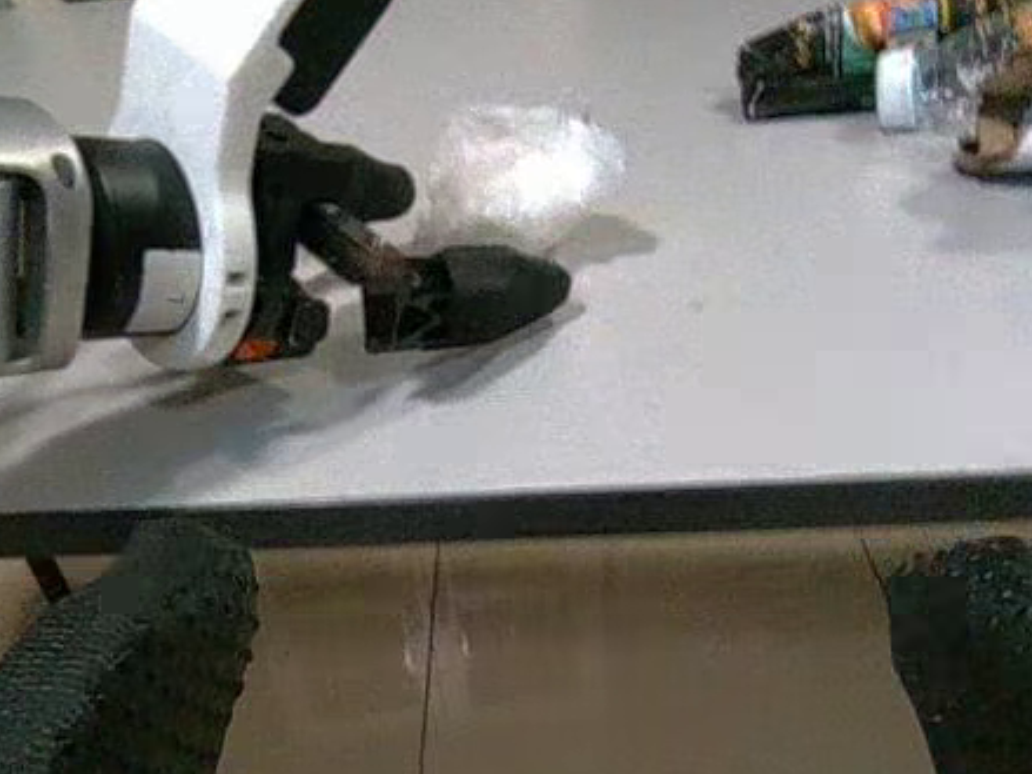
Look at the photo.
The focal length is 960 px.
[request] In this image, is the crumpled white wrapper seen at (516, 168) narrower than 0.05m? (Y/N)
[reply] N
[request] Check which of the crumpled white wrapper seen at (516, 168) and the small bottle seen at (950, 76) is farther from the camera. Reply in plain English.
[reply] Of the crumpled white wrapper seen at (516, 168) and the small bottle seen at (950, 76), the camera is farther from the small bottle.
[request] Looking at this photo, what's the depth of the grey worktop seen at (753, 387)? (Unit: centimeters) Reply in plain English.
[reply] The estimated depth of the grey worktop seen at (753, 387) from the camera is 26.1cm.
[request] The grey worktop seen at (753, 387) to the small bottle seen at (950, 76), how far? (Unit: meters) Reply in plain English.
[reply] Going straight from the grey worktop seen at (753, 387) to the small bottle seen at (950, 76) covers 0.214m.
